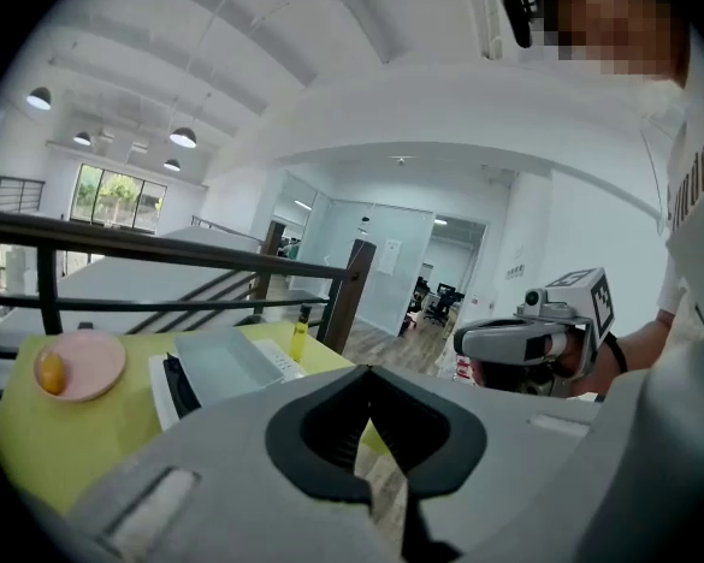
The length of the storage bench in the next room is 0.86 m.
**Question:** Compare the depth of pixel (425, 343) and the spot @ (223, 366); which is closer to the camera? Format: JSON
**Answer:** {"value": "spot @ (223, 366)"}

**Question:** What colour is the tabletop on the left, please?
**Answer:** Yellow-green

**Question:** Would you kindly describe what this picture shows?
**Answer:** A gripper is seen close up beside a table holding a plate, a tray and a bottle, with a railing and office rooms behind and a person holding another gripper on the right.

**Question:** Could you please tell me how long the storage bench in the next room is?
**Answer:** 0.86 m

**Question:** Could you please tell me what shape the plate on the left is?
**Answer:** The plate is round.

